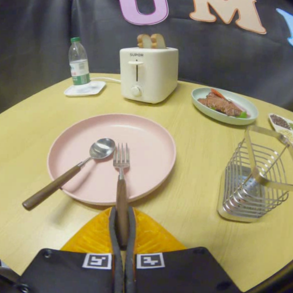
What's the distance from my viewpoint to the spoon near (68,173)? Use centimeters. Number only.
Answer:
19.5
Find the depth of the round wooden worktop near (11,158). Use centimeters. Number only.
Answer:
25.5
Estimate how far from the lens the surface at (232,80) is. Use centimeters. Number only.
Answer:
59.6
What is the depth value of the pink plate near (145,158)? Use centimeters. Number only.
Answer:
26.7
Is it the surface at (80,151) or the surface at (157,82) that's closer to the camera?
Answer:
surface at (80,151)
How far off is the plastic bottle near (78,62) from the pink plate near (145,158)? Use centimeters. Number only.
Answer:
41.9
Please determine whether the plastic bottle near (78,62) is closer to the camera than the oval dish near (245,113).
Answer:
no
